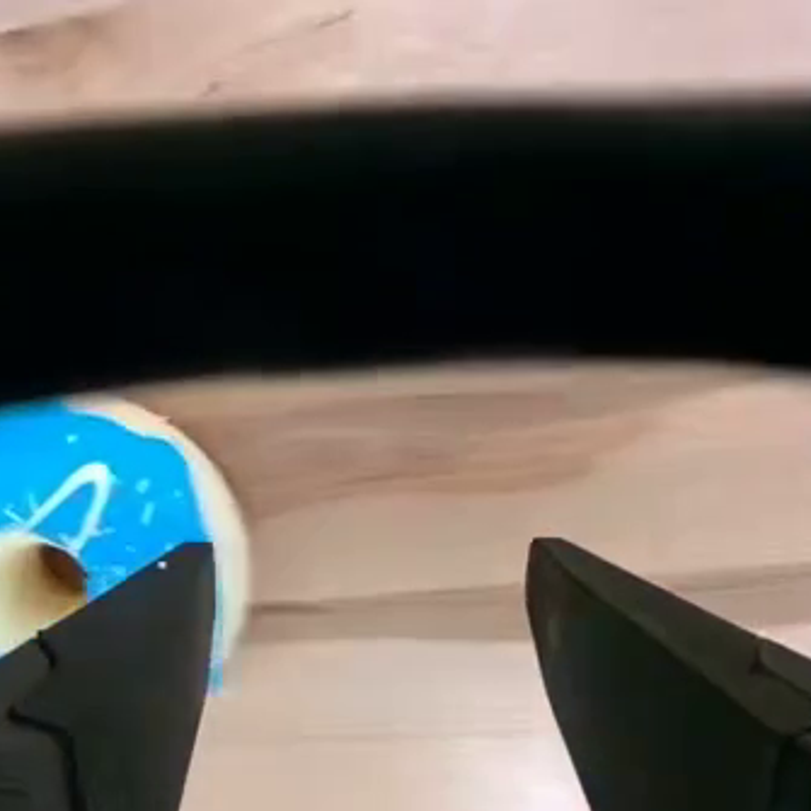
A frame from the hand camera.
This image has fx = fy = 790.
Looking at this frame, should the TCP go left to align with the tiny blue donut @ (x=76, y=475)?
Yes
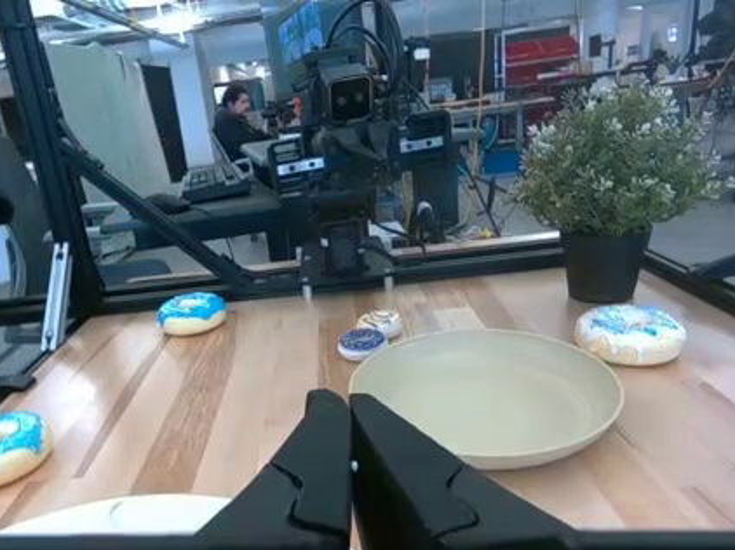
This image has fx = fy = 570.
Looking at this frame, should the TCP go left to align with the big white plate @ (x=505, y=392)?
No
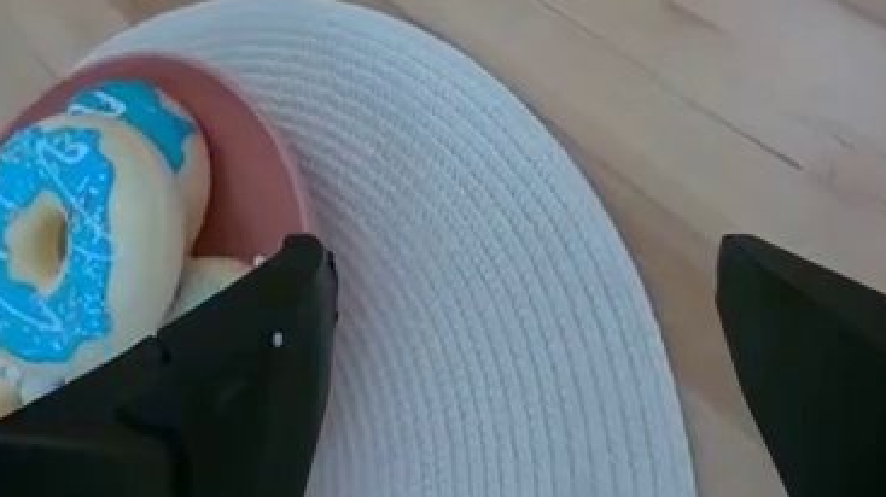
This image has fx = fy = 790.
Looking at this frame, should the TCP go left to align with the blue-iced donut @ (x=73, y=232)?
Yes
